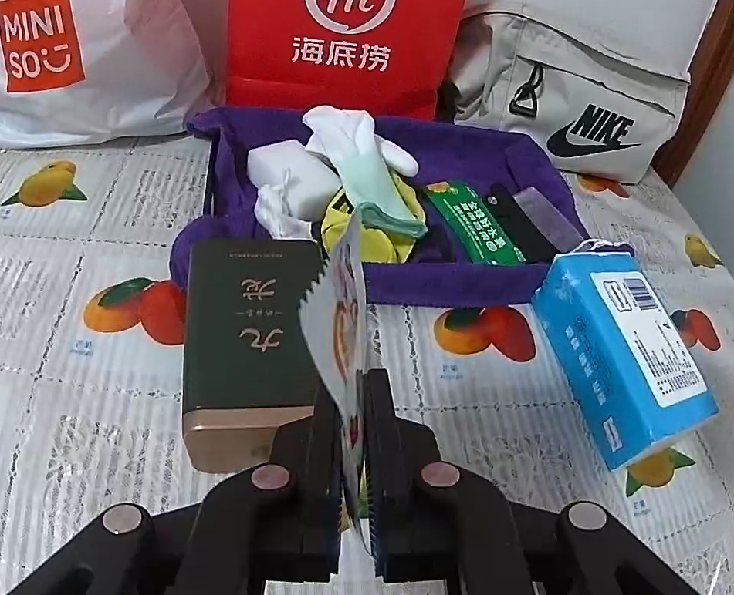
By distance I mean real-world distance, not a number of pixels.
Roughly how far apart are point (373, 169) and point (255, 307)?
15.6 cm

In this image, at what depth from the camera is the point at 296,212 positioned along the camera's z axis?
357 mm

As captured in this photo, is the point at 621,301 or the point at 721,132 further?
the point at 721,132

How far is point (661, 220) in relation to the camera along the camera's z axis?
533 mm

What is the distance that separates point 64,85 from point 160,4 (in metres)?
0.109

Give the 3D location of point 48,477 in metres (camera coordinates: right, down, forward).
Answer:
(-0.176, 0.105, 0.209)

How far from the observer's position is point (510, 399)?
0.316 meters

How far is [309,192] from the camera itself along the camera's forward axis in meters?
0.360

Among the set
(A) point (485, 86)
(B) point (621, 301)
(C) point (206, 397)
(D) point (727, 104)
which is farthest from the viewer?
(D) point (727, 104)

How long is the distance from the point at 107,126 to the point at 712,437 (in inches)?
23.86

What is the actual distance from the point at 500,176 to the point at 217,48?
34.1 cm

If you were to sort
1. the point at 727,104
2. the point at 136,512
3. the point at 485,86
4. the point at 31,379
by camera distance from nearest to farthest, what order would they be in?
1. the point at 136,512
2. the point at 31,379
3. the point at 485,86
4. the point at 727,104

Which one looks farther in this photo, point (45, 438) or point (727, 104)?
point (727, 104)

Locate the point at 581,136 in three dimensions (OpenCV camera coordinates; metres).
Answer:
(0.255, -0.186, 0.496)

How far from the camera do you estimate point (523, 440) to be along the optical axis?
0.969ft

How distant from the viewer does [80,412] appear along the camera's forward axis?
0.787 feet

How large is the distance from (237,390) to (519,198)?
13.96 inches

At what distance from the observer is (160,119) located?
0.392 m

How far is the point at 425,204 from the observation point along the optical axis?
42.7 cm

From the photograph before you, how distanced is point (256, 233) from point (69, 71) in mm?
218

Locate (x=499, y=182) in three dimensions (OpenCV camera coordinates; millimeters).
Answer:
(143, -122, 485)

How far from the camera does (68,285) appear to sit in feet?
0.960

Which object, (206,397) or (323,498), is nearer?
(323,498)
